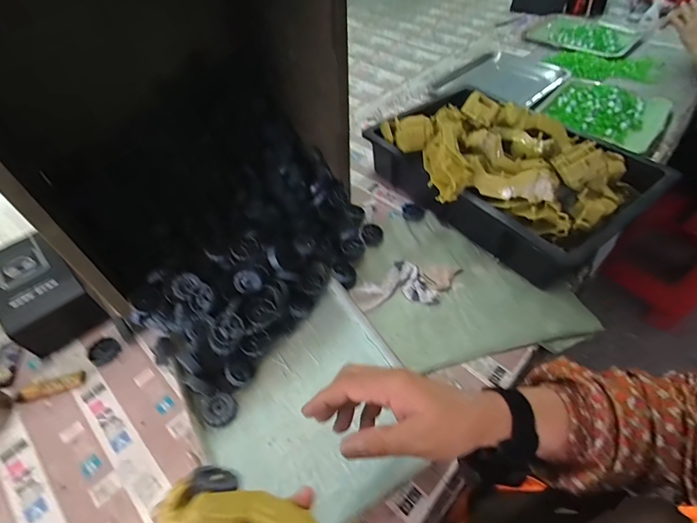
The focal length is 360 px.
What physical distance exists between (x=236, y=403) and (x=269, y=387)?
0.044 metres

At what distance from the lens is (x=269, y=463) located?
41.2 centimetres

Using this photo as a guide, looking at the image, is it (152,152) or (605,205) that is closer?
(605,205)

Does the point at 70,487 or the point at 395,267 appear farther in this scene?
the point at 395,267

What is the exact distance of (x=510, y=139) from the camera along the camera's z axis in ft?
1.962

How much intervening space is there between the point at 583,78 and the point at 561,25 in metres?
0.227

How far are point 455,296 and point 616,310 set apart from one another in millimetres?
991

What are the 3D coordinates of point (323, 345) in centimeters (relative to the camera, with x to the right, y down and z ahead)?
(-3.6, 12.0, 51.0)

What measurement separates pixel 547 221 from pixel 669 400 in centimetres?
27.1

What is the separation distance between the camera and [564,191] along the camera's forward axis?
1.863 ft

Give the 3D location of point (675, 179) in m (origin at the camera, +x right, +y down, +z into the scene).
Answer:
(0.488, -0.122, 0.535)

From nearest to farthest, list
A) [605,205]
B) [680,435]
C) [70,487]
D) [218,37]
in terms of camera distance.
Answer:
[680,435], [70,487], [605,205], [218,37]

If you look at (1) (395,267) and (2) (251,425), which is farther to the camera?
(1) (395,267)

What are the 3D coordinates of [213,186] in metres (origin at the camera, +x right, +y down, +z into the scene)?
(-0.241, -0.133, 0.636)

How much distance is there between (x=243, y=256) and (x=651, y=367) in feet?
4.682

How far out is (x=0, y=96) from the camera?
19.79 inches

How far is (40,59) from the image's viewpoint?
521 mm

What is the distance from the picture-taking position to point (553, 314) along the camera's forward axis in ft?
1.683

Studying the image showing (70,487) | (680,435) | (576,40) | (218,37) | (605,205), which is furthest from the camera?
(576,40)

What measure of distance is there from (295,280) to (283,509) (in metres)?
0.314

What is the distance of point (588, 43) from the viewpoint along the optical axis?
2.781 ft

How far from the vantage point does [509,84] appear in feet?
3.127

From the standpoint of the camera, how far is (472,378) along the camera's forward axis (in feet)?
1.553
